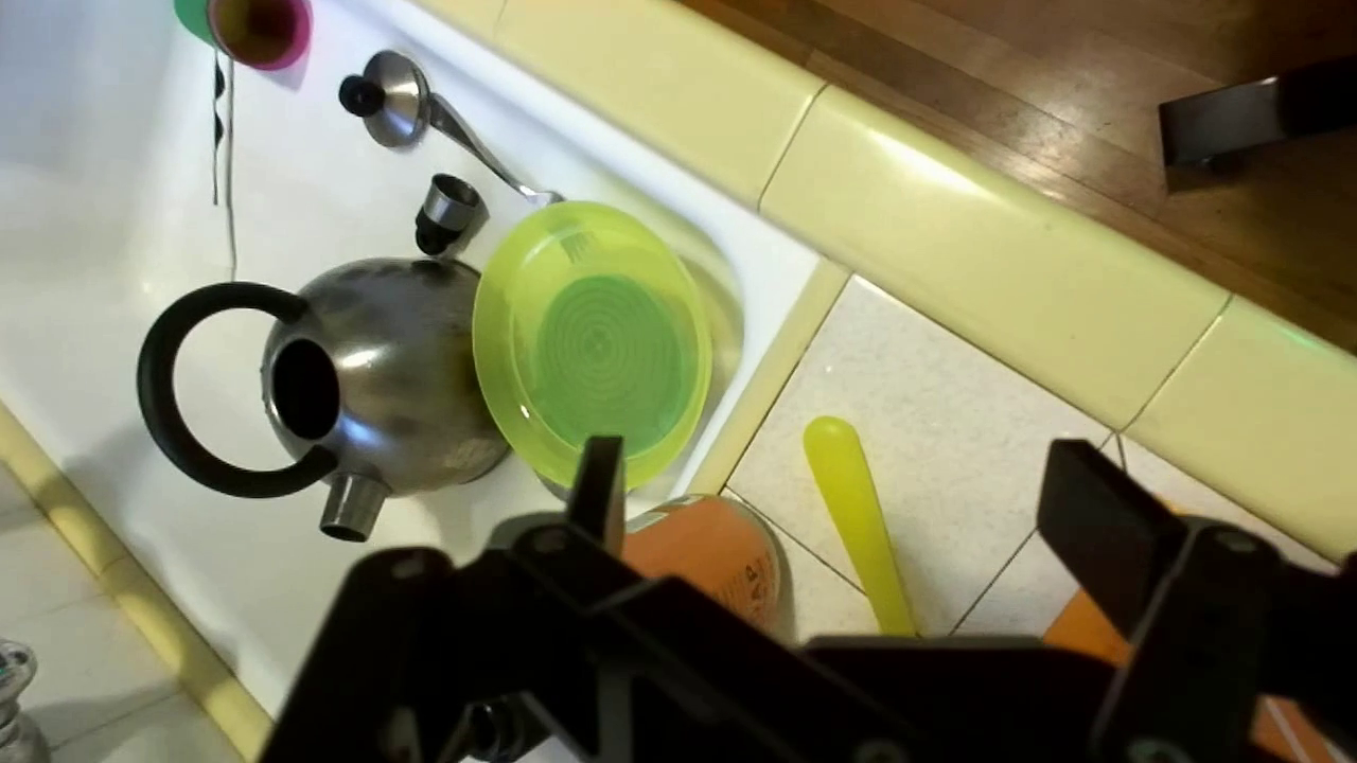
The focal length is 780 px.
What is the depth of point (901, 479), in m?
0.30
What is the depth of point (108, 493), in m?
0.64
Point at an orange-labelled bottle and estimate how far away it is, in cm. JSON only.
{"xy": [710, 561], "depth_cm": 30.5}
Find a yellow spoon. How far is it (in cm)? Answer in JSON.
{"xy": [852, 509], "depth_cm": 30.9}
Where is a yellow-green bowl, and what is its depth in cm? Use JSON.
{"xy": [594, 339], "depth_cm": 51.5}
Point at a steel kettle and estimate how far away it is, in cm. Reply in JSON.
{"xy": [399, 372], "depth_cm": 54.6}
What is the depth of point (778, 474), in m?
0.33
